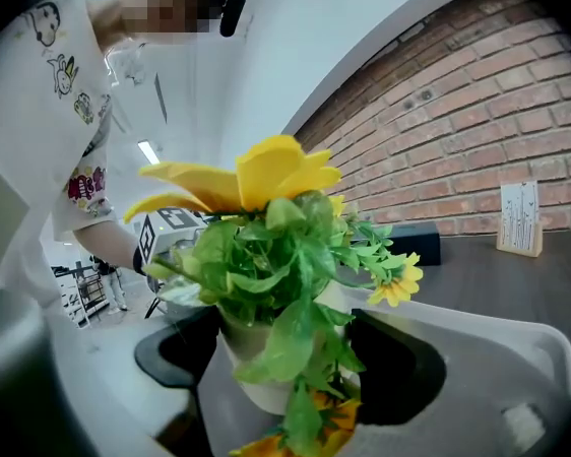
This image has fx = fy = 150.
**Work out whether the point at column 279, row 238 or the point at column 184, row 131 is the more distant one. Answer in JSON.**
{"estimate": "point at column 184, row 131"}

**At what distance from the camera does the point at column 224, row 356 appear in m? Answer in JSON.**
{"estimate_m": 0.136}

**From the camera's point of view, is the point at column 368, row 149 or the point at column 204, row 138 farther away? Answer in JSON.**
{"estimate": "point at column 204, row 138"}

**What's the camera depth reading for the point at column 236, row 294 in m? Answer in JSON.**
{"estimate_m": 0.063}

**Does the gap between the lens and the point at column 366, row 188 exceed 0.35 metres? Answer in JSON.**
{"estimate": true}

